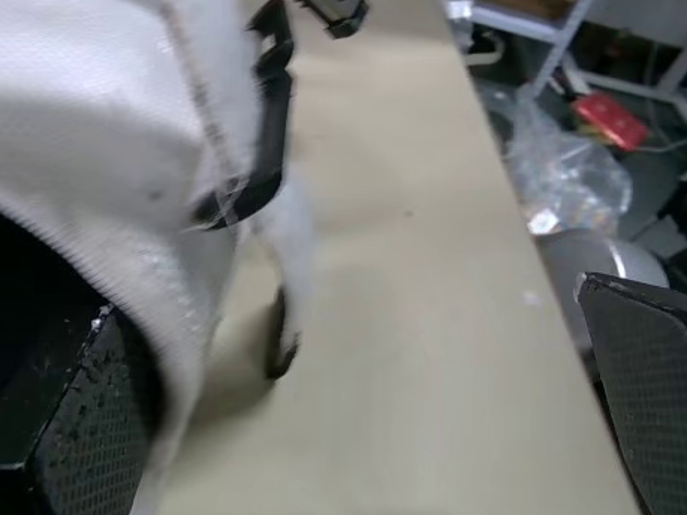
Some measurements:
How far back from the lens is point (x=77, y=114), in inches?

approximately 2.7 inches

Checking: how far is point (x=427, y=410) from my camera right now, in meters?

approximately 0.140 meters

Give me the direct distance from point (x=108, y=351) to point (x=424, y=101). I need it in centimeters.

approximately 18.5 centimeters

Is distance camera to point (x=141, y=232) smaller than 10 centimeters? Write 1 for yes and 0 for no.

1

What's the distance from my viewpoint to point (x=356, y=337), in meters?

approximately 0.149 meters

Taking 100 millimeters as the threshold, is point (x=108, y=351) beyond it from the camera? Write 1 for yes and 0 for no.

0

